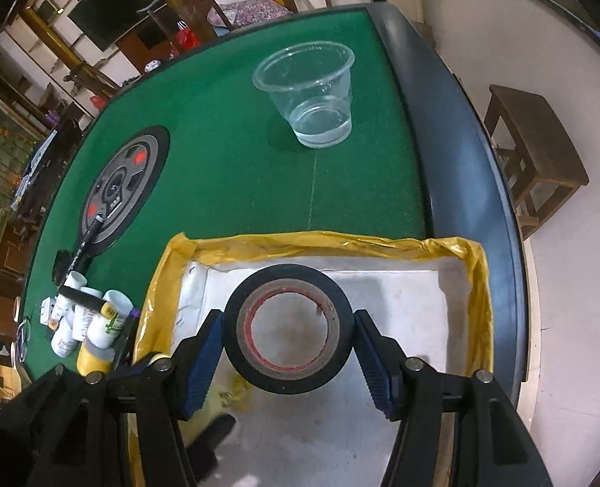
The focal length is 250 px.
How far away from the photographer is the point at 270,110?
0.826ft

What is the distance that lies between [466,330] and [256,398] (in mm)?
130

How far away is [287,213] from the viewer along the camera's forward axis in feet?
0.633

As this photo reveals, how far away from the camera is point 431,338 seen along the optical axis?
12.0 centimetres

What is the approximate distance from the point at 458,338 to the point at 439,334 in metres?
0.012

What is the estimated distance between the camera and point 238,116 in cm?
26.5

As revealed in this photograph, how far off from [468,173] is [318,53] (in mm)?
151

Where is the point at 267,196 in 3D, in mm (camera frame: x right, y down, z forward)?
(-26, -39, 205)

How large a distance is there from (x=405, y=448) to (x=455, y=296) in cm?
10.5

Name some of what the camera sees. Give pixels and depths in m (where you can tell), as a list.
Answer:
- clear plastic cup (311,93)
- wooden stool (533,151)
- round grey disc (122,184): 0.294 m

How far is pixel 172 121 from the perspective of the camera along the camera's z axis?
318mm

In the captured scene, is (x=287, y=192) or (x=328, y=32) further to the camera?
(x=328, y=32)

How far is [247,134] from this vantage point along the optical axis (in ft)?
0.806

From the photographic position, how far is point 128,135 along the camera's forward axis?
365 millimetres

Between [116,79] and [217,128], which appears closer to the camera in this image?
[217,128]

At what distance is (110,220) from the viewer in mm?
270

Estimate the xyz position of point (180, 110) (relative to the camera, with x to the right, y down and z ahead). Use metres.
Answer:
(-0.183, -0.208, 0.323)

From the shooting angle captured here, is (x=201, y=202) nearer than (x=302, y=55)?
No
